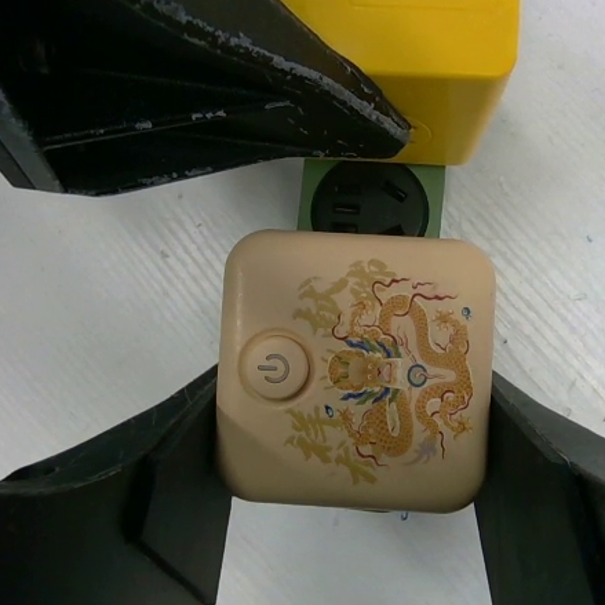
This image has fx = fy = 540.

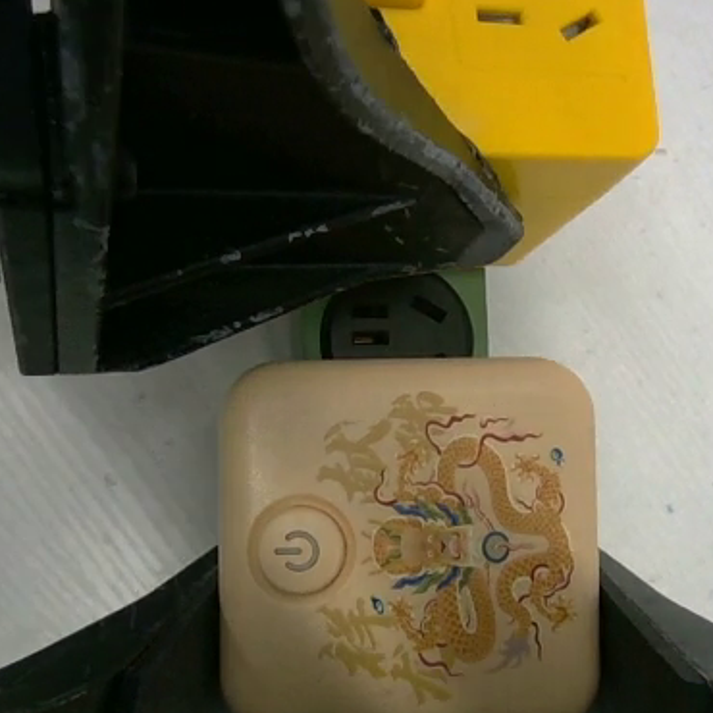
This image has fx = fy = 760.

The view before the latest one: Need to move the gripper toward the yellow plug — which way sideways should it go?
Right
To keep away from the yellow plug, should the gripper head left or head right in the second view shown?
Left
